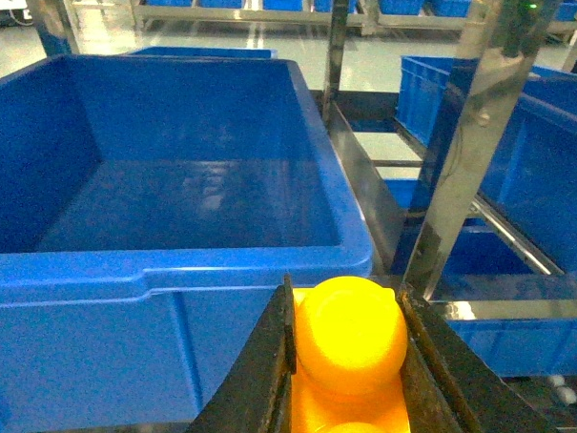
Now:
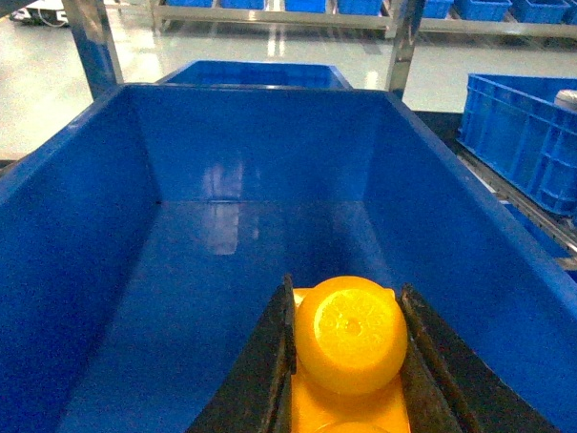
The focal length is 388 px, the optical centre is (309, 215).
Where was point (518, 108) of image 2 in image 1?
[432, 81]
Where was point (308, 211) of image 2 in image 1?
[230, 168]
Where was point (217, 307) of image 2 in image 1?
[132, 236]
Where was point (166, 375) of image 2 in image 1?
hidden
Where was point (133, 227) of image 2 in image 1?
[68, 176]
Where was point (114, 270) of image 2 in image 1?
[45, 206]
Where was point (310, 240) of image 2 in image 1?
[226, 189]
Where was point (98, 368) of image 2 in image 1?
hidden
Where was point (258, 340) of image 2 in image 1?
on the gripper
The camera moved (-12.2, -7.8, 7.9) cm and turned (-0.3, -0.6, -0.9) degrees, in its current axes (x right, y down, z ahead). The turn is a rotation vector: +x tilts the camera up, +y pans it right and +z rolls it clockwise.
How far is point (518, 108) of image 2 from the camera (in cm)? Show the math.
In image 1: (432, 81)
Lens distortion: small
Corrected for the turn = (432, 81) rotated by (0.3, 0.6, 0.9) degrees = (439, 80)
Disparity in x = 439 - 518 = -79 px
Pixels from centre = 439 - 309 = 130 px
Depth = (focal length * move right - pixels from centre * move ahead) / disparity = (388 * (-12.2) - 130 * 7.9) / (-79) = (-4733.6 - 1027) / (-79) = -5760.6 / (-79) = 72.9 cm
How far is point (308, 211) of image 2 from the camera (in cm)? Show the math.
In image 1: (230, 168)
Lens distortion: small
Corrected for the turn = (230, 168) rotated by (0.3, 0.6, 0.9) degrees = (235, 165)
Disparity in x = 235 - 308 = -73 px
Pixels from centre = 235 - 309 = -74 px
Depth = (focal length * move right - pixels from centre * move ahead) / disparity = (388 * (-12.2) - (-74) * 7.9) / (-73) = (-4733.6 - (-584.6)) / (-73) = -4149 / (-73) = 56.8 cm
